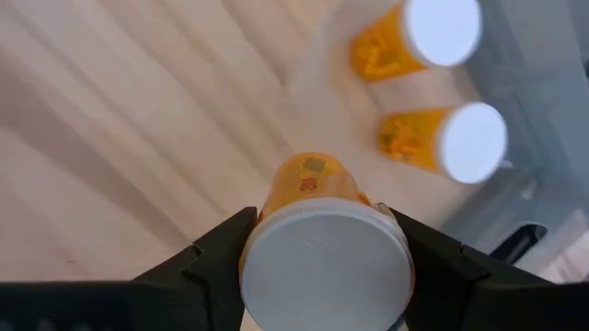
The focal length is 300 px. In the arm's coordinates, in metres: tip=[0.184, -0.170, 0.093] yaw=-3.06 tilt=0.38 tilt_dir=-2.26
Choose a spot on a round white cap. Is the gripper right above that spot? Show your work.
Round white cap: at (473, 132)
Where the gripper would land: (321, 217)
Error right in the picture ≈ 0.100 m
Error up in the picture ≈ 0.033 m
Picture right, in the arm's axes = (cos(yaw), sin(yaw)) = (cos(-3.06), sin(-3.06)) = (-0.997, -0.082)
Picture up, in the arm's axes = (-sin(yaw), cos(yaw)) = (0.082, -0.997)
Move = error right × picture right + error up × picture up = 0.100 × (-0.997, -0.082) + 0.033 × (0.082, -0.997) = (-0.097, -0.041) m
Target = tip + move = (0.184, -0.170) + (-0.097, -0.041) = (0.087, -0.211) m
Length of the move = √((-0.097)² + (-0.041)²) = 0.105 m
Lined up (within 0.02 m)? 0.105 ≥ 0.02, so no
